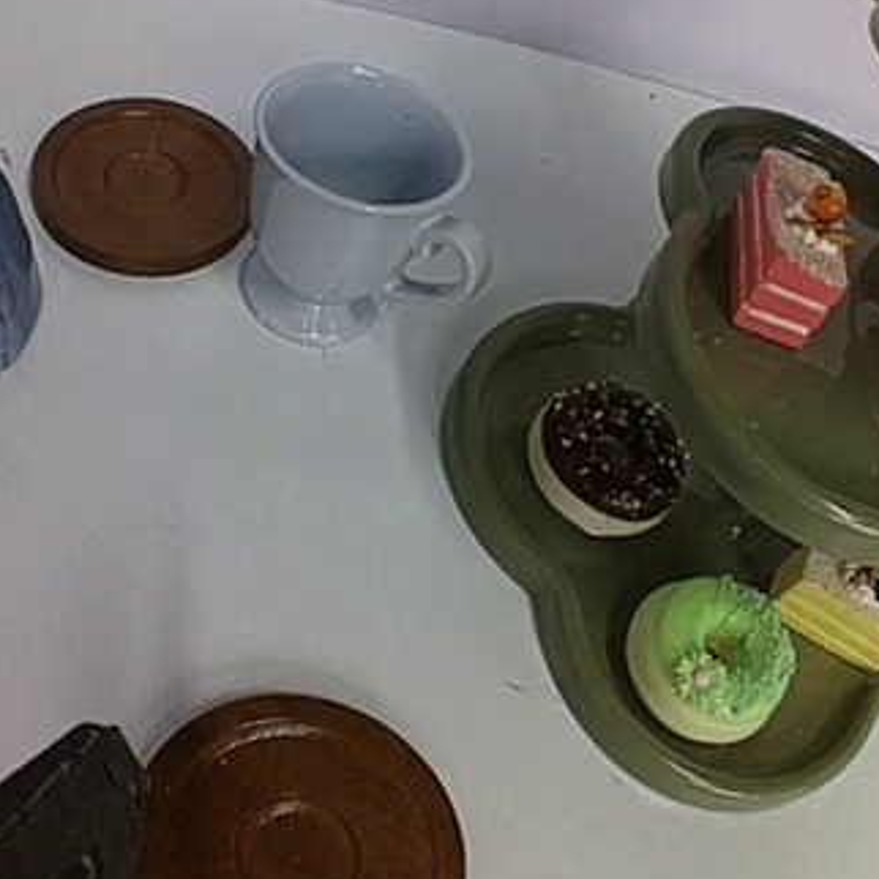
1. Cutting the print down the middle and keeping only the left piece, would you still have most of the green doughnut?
No.
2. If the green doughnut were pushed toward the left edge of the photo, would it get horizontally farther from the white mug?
No.
